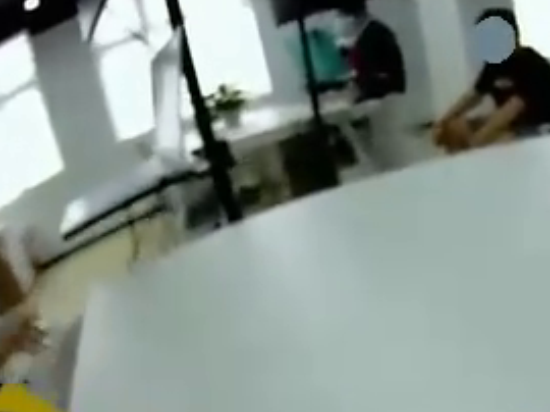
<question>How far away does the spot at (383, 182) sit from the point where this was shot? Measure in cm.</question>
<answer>The camera is 73.2 cm from the spot at (383, 182).</answer>
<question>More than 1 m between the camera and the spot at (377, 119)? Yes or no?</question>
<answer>yes</answer>
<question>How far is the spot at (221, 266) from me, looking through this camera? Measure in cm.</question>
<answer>About 57.2 cm from the camera.</answer>
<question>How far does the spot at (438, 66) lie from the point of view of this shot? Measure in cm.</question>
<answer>It's about 346.5 cm away.</answer>
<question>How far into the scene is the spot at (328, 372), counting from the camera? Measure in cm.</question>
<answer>About 30.9 cm.</answer>
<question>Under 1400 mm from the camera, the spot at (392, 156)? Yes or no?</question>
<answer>no</answer>
